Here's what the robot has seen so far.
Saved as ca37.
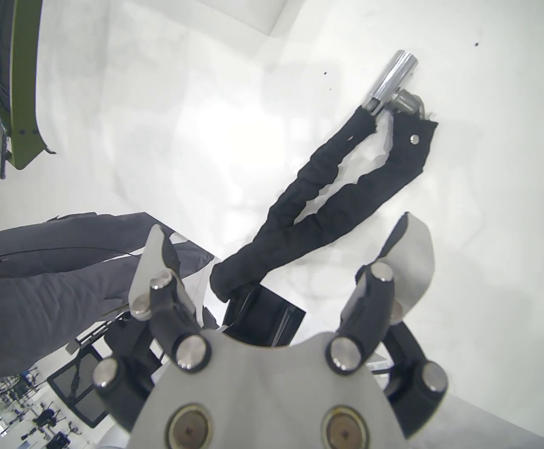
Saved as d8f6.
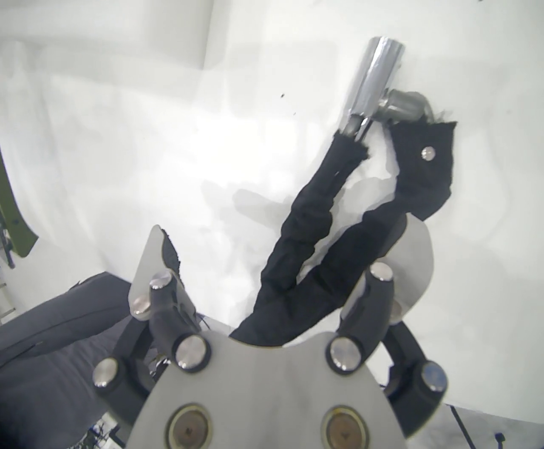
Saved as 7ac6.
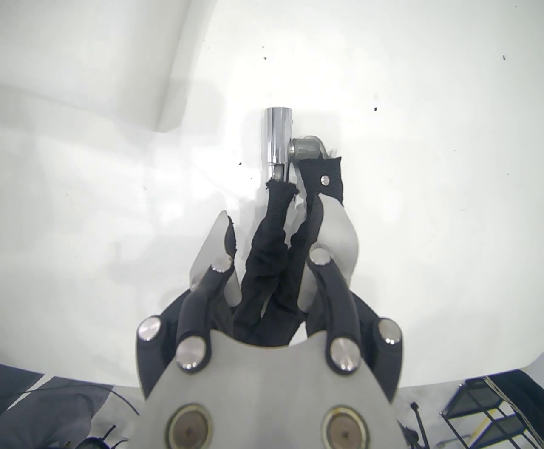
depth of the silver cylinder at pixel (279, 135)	0.130 m.
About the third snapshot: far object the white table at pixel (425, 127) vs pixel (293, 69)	The white table at pixel (425, 127).
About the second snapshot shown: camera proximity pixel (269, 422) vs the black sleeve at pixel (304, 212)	Pixel (269, 422).
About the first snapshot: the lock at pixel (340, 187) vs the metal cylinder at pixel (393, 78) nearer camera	The metal cylinder.
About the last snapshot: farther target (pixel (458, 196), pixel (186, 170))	Pixel (458, 196).
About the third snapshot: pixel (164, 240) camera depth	0.154 m.
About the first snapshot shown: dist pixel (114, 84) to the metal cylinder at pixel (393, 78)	0.309 m.
